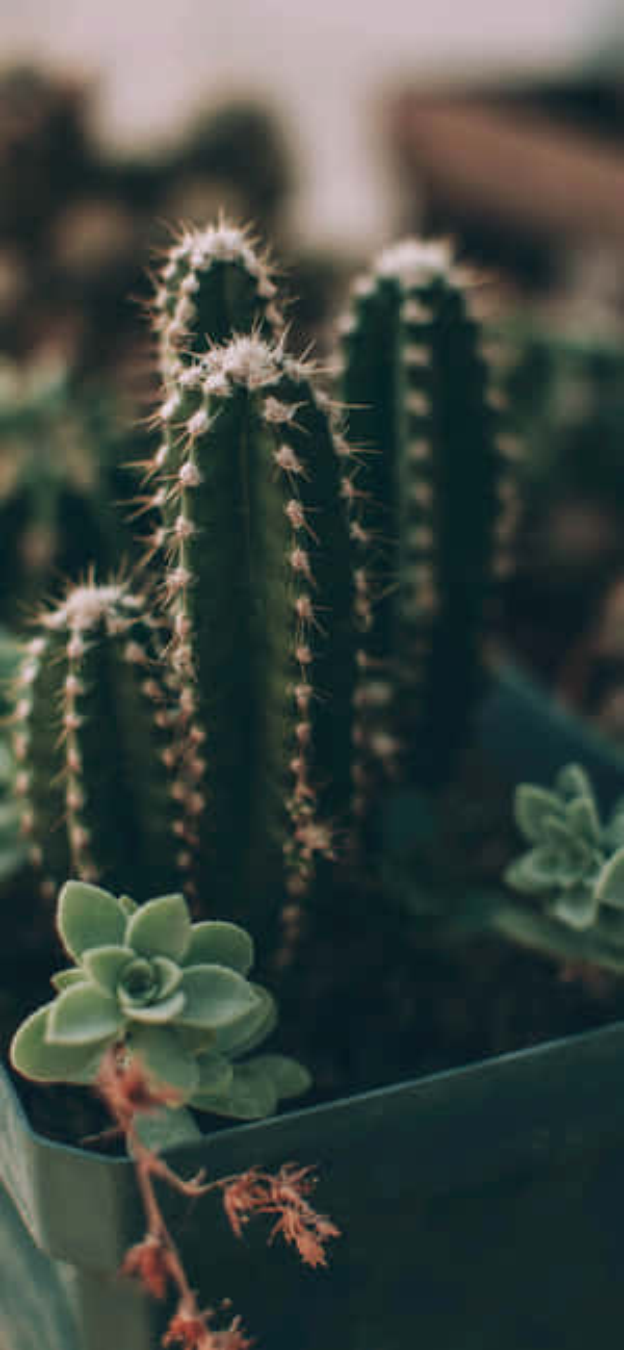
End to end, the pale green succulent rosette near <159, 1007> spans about 4.6 cm.
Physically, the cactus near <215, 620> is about 11.5 cm in length.
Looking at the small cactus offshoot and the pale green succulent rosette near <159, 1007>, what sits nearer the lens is the pale green succulent rosette.
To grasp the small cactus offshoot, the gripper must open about 2.9 cm.
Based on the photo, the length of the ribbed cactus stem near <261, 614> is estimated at 10.1 cm.
